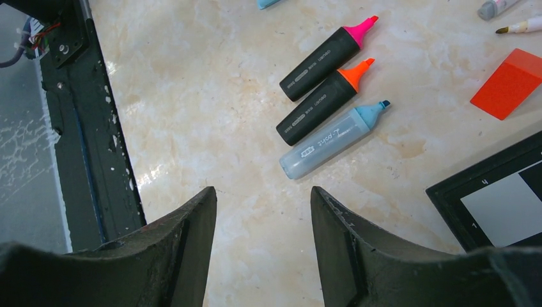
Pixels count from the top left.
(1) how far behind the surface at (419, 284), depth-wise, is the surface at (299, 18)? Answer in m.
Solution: 0.221m.
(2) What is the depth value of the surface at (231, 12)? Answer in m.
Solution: 0.305m.
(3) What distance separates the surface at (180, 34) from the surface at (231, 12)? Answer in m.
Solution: 0.071m.
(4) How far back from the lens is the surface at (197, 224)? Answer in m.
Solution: 0.104m.
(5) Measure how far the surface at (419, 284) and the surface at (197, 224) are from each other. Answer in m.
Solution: 0.078m.
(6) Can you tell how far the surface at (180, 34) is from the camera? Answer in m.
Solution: 0.330m.
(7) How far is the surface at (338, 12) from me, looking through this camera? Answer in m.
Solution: 0.255m.
